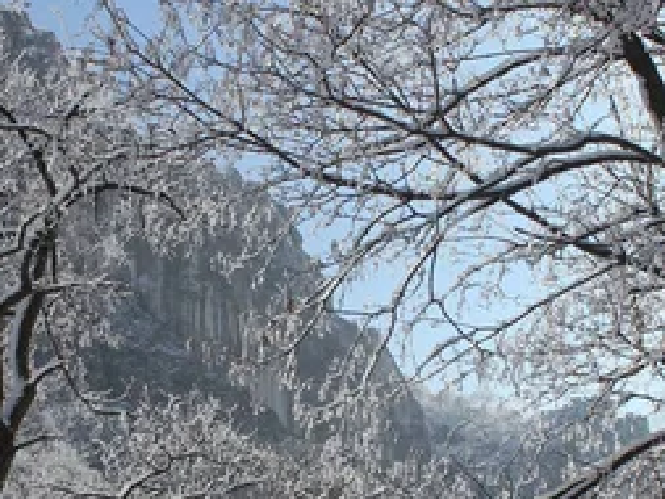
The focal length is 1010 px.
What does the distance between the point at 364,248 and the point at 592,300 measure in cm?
108

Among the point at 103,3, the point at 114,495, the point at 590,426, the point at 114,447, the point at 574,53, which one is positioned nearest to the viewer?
the point at 574,53

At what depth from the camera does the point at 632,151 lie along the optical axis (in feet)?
12.0

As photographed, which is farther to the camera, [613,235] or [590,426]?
[590,426]

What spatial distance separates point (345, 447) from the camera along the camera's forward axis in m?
4.36

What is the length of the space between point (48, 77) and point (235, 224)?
313 cm

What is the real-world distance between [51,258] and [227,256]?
11.0 ft

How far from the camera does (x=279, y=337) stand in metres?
3.71

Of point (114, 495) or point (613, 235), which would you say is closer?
point (613, 235)

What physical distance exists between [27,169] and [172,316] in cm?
6490

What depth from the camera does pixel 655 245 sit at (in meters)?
2.88

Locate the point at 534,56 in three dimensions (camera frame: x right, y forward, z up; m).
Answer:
(0.71, 3.69, 0.67)

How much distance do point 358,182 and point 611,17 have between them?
899mm

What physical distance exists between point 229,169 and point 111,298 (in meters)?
4.40

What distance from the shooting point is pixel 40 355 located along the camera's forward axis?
2053 centimetres

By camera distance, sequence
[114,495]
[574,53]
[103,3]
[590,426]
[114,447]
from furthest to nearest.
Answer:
1. [114,447]
2. [114,495]
3. [590,426]
4. [103,3]
5. [574,53]

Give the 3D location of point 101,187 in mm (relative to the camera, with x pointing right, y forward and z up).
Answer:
(-1159, 5046, 306)

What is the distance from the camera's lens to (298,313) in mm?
3592

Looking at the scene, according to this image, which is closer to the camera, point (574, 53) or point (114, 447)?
point (574, 53)

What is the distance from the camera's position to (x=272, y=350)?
370cm

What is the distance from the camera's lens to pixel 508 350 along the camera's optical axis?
3919mm

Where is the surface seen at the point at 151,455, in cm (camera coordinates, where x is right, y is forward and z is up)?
(-142, 778, -162)

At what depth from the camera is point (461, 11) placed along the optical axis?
367 cm
